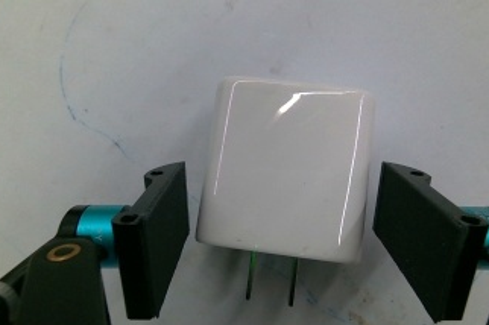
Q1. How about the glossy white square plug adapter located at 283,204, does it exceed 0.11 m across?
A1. No

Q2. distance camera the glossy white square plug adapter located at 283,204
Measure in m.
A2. 0.094 m

